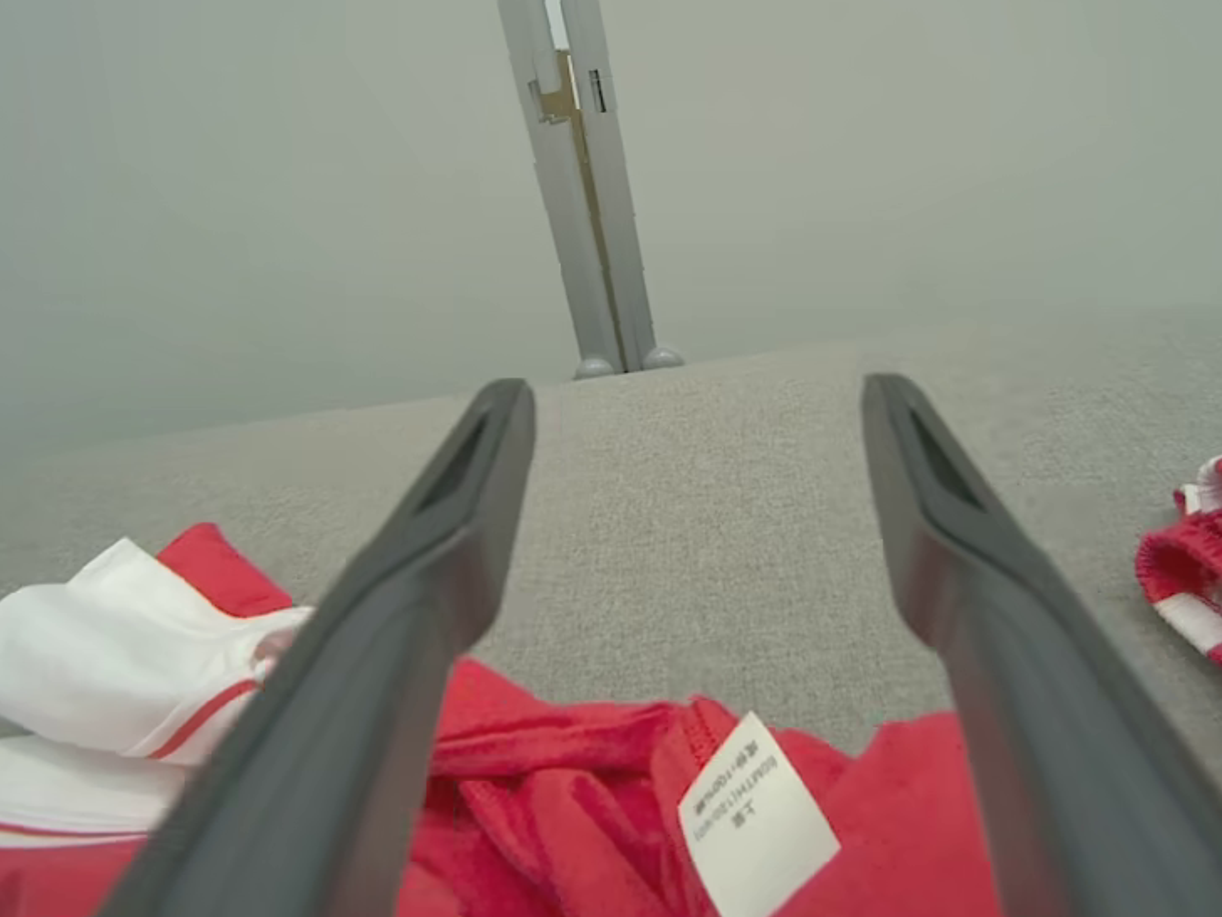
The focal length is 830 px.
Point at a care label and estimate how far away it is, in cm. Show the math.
Location: (761, 838)
Edges: (693, 860), (807, 786)
Size in the image = √((807 − 693)² + (860 − 786)²) = 136 px
Real size ≈ 2.6 cm
Distance from the camera = focal length × real size ÷ size in the image = 830 × 2.6 ÷ 136 = 15.9 cm
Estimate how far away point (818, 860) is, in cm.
15.4
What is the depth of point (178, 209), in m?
0.739
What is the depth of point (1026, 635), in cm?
7.0
